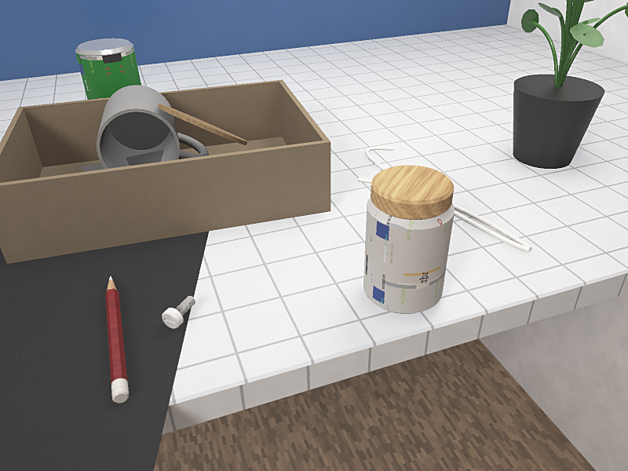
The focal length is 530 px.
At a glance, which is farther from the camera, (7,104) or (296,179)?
(7,104)

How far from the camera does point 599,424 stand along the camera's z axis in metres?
1.206

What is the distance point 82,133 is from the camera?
2.036ft

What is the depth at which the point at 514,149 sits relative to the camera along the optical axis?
631 mm

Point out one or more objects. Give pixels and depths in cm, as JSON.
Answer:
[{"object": "pencil", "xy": [116, 345], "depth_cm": 37.2}, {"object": "jar", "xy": [407, 238], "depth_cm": 36.4}, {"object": "coaster", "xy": [202, 125], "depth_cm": 49.4}, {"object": "mug", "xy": [140, 129], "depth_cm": 61.4}]

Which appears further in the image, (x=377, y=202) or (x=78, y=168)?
(x=78, y=168)

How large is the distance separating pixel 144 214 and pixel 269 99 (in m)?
0.252

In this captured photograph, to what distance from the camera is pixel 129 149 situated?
24.25 inches

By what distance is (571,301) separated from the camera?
442 mm

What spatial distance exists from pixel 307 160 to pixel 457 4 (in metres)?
0.844

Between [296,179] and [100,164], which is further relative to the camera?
[100,164]

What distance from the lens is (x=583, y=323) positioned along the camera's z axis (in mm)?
1188

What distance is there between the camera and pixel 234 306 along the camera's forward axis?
420 mm

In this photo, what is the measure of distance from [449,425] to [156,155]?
109.0 centimetres

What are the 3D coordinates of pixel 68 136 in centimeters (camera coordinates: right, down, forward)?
(-28.4, -11.4, 61.8)

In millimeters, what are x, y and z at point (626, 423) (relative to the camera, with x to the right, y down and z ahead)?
(661, 398, 1131)

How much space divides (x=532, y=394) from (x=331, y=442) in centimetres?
55.2

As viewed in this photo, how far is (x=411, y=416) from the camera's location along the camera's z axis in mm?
1383
